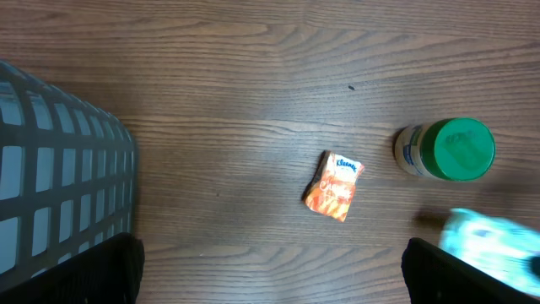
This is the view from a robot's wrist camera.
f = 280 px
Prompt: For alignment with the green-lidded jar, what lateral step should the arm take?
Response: right by 17.7 cm

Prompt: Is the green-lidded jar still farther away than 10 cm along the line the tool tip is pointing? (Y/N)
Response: Y

